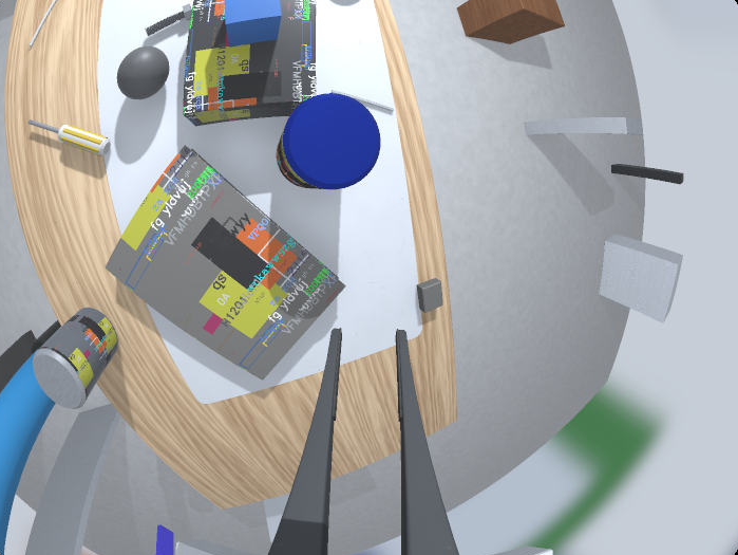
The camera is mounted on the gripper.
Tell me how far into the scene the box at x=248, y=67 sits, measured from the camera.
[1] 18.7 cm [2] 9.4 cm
[1]
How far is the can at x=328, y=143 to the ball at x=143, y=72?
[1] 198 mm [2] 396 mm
[1]
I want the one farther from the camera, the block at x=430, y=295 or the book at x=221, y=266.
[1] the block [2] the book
[1]
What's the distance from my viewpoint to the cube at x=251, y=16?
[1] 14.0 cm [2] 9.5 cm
[1]
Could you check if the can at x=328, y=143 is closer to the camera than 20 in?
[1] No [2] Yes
[2]
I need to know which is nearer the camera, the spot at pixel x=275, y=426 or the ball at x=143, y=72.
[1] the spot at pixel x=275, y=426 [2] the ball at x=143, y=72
[2]
